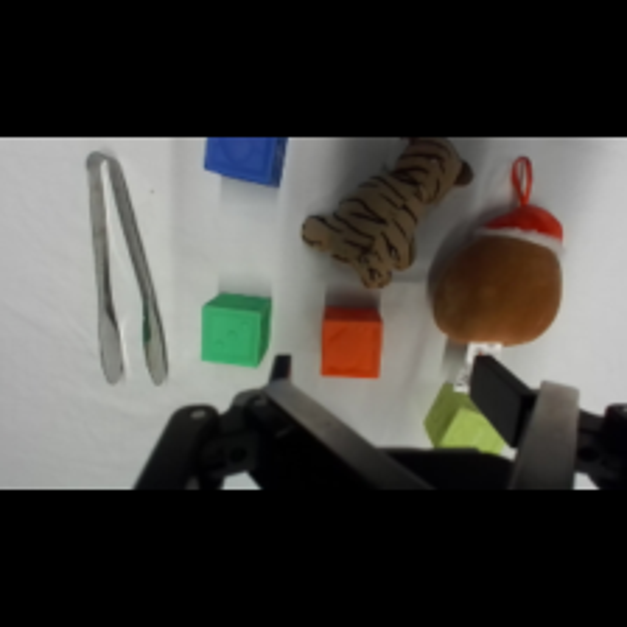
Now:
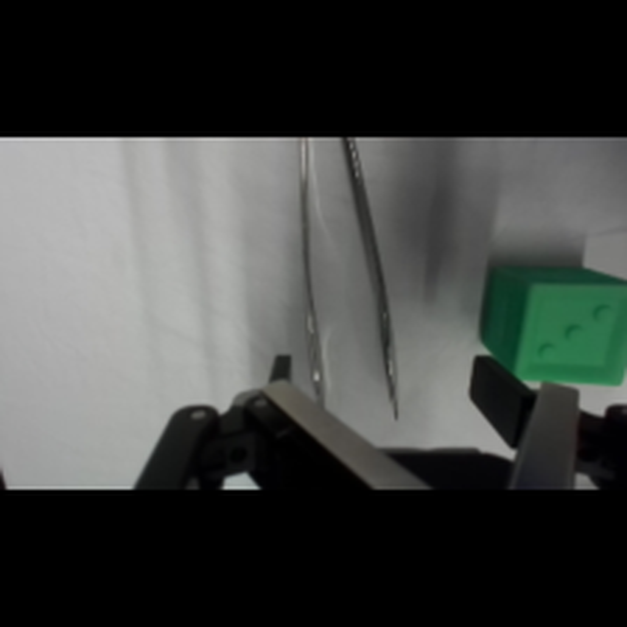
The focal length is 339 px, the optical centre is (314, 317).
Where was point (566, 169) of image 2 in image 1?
[257, 240]
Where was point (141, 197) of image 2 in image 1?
out of view
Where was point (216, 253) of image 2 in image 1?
[48, 266]
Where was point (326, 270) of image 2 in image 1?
[120, 285]
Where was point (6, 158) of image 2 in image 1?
out of view
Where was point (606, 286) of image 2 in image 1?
[244, 311]
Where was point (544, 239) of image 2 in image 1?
[249, 280]
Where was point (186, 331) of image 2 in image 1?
[27, 317]
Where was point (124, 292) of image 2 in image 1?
out of view
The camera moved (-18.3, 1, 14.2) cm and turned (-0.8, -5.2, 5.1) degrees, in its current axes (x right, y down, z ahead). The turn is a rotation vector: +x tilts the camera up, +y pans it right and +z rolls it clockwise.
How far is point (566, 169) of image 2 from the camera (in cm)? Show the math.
Match in image 1: (257, 240)
Lens distortion: small
Corrected for the turn = (257, 240) rotated by (0.8, 5.2, -5.1) degrees = (281, 240)
Disparity in x = 281 − 566 = -285 px
Pixels from centre = 281 − 314 = -33 px
Depth = (focal length × move right − pixels from centre × move ahead) / disparity = (339 × (-18.3) − (-33) × 14.2) / (-285) = (-6203.7 − (-468.6)) / (-285) = -5735.1 / (-285) = 20.1 cm
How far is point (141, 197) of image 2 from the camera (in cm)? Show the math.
Match in image 1: out of view, so can't triangulate
Depth ≈ 23.6 cm
